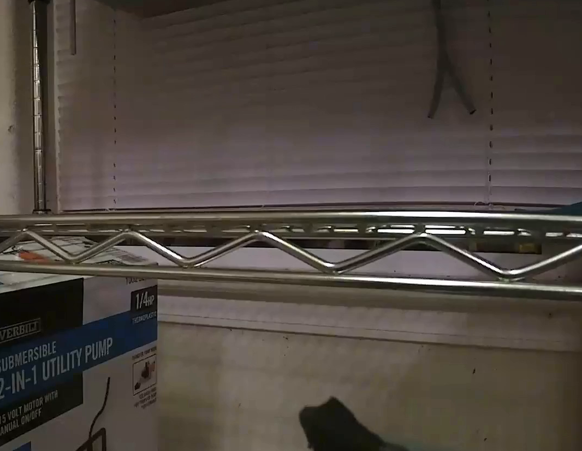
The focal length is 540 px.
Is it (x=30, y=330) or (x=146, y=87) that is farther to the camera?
(x=146, y=87)

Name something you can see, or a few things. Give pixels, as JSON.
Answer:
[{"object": "chrome wire shelf", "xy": [209, 245]}]

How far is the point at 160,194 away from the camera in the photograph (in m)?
0.882

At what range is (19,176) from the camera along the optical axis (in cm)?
86.5

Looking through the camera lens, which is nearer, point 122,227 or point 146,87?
point 122,227

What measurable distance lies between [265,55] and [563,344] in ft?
1.834

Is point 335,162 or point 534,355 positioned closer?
point 534,355

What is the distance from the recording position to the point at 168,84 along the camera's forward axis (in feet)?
2.847

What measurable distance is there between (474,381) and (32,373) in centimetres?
55.7

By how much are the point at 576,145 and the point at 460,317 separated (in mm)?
260

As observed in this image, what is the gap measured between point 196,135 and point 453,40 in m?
0.388

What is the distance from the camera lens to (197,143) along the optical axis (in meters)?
0.859

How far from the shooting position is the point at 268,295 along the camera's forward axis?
0.766 meters

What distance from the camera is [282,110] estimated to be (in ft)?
2.690

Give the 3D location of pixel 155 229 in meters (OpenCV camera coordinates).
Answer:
(-0.059, 0.000, 0.237)

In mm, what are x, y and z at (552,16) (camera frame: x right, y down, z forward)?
(338, -266, 716)

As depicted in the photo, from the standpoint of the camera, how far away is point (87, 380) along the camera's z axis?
0.419 m

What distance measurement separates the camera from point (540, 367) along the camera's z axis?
0.684 metres
